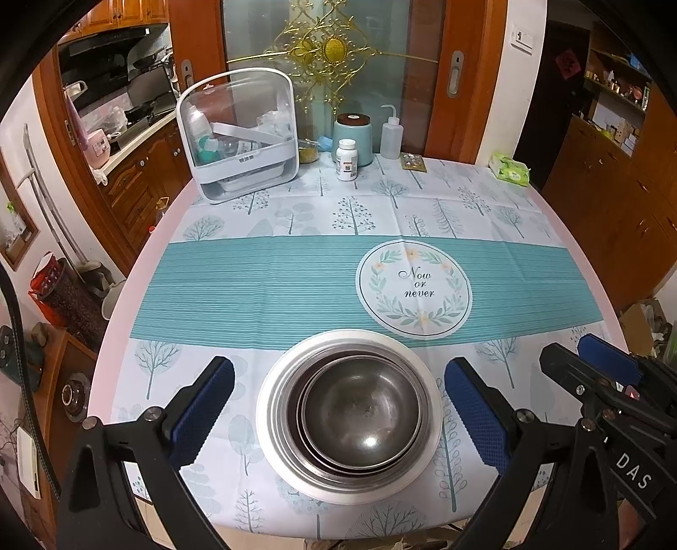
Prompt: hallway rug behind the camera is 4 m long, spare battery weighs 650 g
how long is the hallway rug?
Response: 4 m

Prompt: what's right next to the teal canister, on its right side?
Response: a squeeze bottle with a bent spout

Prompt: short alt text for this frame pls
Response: A gripper's view of nested metal bowls on a table with a tree-print cloth, with containers at the far end.

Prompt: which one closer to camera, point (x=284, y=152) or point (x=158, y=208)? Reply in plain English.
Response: It's point (x=284, y=152).

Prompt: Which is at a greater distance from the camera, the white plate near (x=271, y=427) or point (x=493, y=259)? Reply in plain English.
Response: I think point (x=493, y=259).

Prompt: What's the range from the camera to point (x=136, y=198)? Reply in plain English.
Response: Approximately 1125 mm.

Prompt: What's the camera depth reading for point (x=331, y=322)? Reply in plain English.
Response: It's 376 mm away.

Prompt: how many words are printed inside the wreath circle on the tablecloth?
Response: There are three words inside the wreath.

